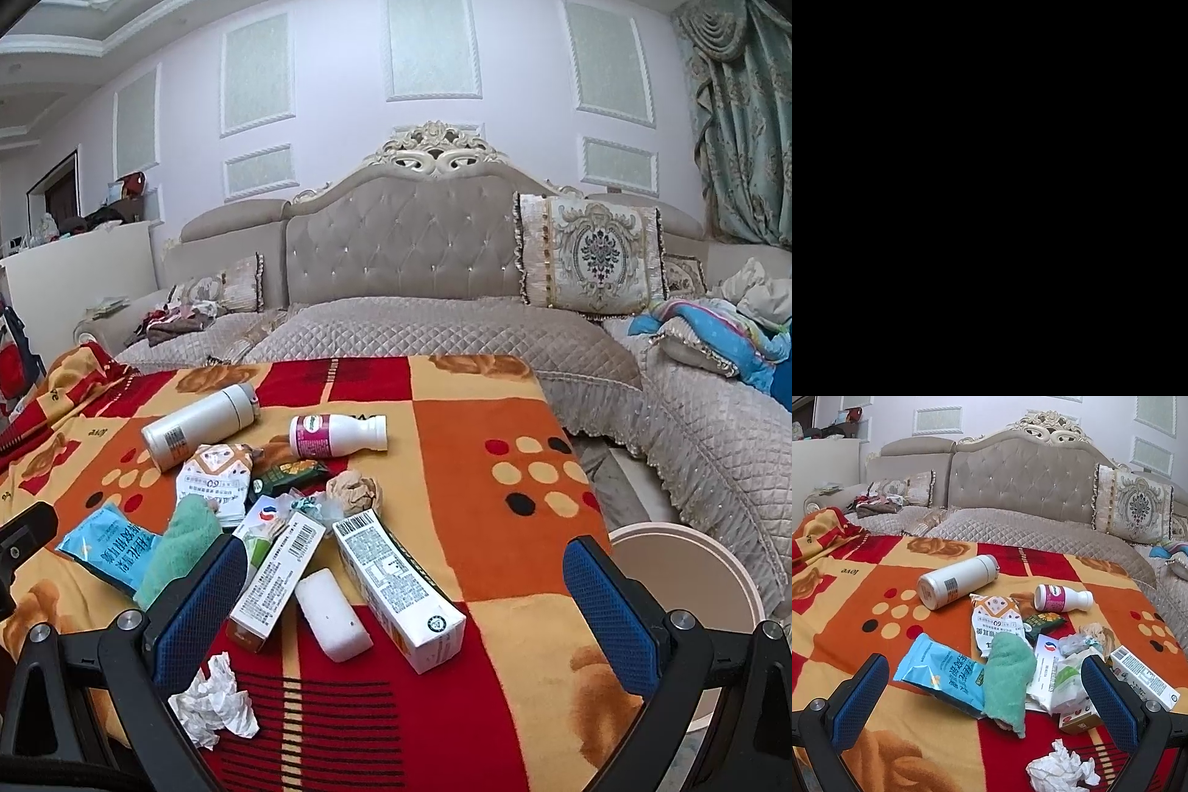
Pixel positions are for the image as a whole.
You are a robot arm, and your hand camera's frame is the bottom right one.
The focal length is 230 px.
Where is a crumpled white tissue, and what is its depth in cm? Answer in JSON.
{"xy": [1061, 774], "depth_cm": 15.2}
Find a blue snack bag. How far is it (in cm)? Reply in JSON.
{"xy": [941, 677], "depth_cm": 21.0}
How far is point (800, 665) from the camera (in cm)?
24.7
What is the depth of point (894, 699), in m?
0.239
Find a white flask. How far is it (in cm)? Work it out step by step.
Location: (956, 581)
Edge pixels: (952, 565), (964, 595)
Apparent size = √((964 − 952)² + (595 − 565)²) = 32 px
Real size ≈ 6.0 cm
Depth = focal length × real size ÷ apparent size = 230 × 6.0 ÷ 32 = 43.1 cm
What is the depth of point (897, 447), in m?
1.639
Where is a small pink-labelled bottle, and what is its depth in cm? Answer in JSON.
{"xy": [1061, 598], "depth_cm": 39.3}
